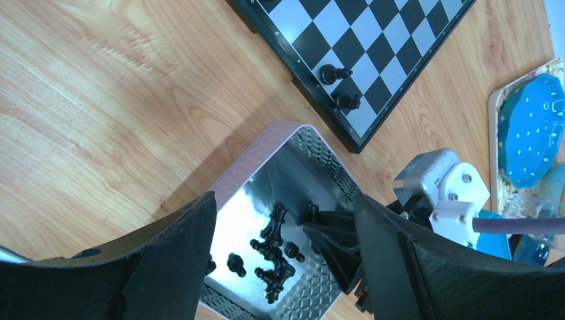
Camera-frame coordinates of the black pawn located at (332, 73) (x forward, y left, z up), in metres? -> (0.275, -0.043, 0.085)
